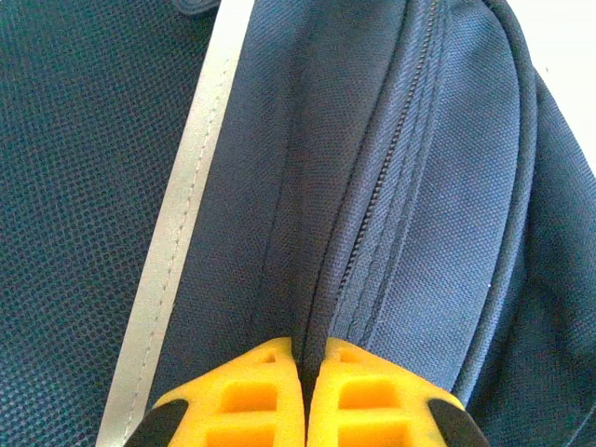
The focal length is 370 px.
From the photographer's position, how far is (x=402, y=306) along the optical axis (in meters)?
0.098

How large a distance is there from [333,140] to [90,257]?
0.272 ft

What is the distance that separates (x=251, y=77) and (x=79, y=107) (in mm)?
61

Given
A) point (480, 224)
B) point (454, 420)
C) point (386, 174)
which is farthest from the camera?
point (480, 224)

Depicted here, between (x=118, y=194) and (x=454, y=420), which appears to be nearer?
(x=454, y=420)

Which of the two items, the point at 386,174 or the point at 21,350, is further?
the point at 21,350

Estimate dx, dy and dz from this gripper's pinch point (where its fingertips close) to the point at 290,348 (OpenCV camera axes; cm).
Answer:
(-0.3, -0.6, -1.0)

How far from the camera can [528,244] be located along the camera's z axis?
0.433ft

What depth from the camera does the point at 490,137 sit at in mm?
106

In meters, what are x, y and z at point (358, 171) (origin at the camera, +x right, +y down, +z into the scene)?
(0.013, -0.011, 0.078)

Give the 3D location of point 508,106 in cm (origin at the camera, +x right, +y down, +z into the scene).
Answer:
(6.3, -3.5, 10.8)

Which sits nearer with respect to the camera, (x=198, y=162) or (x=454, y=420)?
(x=454, y=420)

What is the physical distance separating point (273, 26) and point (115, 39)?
5.8cm

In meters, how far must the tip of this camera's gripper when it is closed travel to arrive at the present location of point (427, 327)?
0.037

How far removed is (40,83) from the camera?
0.127 m

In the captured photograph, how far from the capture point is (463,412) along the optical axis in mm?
60

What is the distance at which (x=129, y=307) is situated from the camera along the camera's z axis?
0.356 ft

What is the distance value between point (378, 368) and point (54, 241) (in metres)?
0.103

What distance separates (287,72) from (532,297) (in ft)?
0.382

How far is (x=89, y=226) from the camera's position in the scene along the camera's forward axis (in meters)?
0.116

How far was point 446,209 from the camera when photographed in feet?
0.331

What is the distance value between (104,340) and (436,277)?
96 millimetres

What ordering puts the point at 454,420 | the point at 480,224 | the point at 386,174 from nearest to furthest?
the point at 454,420 → the point at 386,174 → the point at 480,224

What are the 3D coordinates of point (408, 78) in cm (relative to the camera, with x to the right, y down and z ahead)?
(2.5, -3.2, 8.1)

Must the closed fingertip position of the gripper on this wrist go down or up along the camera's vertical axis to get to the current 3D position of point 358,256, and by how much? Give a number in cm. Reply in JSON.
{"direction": "up", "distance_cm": 2.8}

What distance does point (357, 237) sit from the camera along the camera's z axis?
8.0 cm

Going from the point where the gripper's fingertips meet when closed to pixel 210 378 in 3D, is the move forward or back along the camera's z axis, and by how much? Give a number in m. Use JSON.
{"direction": "back", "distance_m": 0.024}
